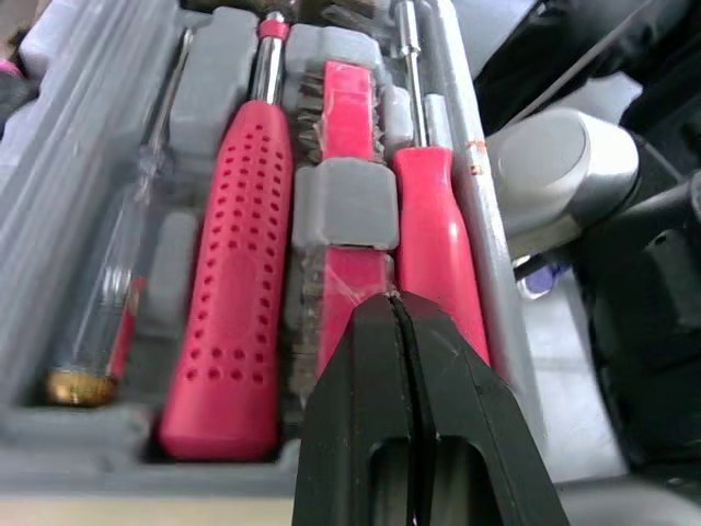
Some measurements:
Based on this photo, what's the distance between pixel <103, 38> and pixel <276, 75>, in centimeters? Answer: 5.0
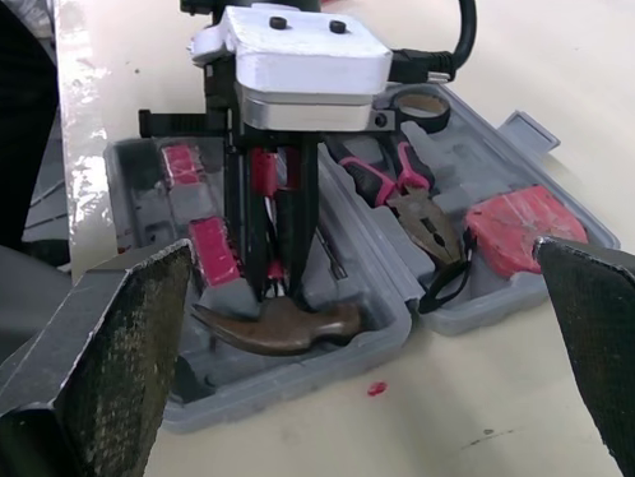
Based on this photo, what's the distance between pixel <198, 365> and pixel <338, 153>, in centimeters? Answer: 15.8
